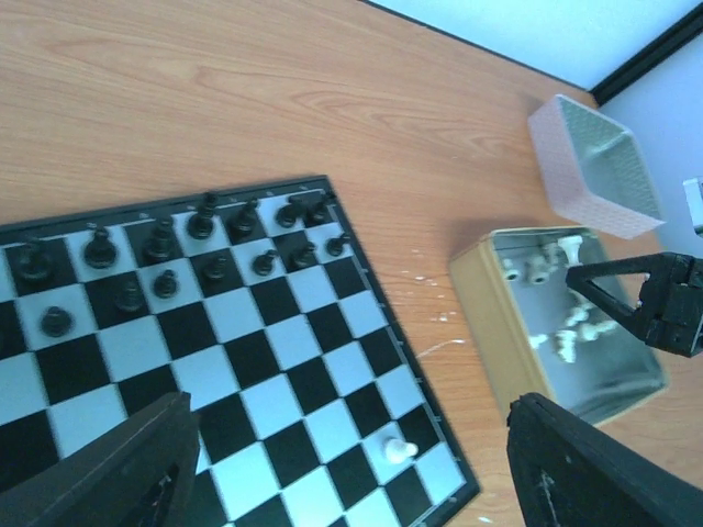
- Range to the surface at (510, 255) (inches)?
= 18
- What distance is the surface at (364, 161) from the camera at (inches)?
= 17
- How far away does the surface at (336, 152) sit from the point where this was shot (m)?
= 0.42
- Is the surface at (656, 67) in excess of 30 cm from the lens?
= Yep
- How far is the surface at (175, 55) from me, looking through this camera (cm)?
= 37
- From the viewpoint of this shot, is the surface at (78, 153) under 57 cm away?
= Yep
